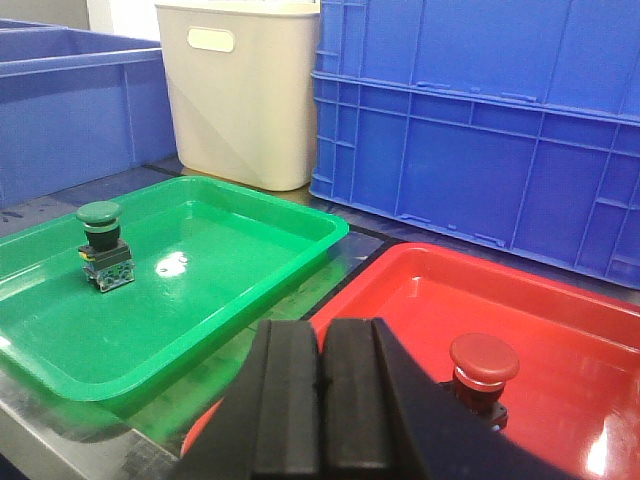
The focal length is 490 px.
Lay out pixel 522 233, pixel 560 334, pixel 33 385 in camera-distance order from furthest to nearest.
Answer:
pixel 522 233, pixel 560 334, pixel 33 385

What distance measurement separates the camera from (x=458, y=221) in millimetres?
567

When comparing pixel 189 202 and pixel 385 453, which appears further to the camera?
pixel 189 202

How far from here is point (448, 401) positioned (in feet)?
0.26

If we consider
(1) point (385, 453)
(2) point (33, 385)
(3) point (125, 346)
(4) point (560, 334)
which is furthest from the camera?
(4) point (560, 334)

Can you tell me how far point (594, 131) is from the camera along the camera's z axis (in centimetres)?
45.8

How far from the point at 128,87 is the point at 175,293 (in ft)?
1.25

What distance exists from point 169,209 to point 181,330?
251mm

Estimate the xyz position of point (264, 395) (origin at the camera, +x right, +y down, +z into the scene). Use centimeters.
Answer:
(-0.9, 2.9, 8.4)

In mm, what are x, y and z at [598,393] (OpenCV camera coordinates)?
(202, 123, 358)

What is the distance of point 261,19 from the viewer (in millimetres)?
578

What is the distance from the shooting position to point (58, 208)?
61.2 centimetres

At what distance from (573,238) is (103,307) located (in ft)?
1.49

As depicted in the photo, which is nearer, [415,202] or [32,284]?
[32,284]

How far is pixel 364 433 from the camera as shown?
77 millimetres

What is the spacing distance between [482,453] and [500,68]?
0.49 m

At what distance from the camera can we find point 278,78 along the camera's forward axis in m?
0.61

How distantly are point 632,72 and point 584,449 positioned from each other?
1.041 ft

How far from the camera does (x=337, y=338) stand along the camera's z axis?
10.4cm

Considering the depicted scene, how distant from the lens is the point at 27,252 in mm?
483

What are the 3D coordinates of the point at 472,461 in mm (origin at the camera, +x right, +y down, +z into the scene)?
(20, 30, 63)

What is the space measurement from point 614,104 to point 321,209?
33.8 cm

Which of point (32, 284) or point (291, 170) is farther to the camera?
point (291, 170)
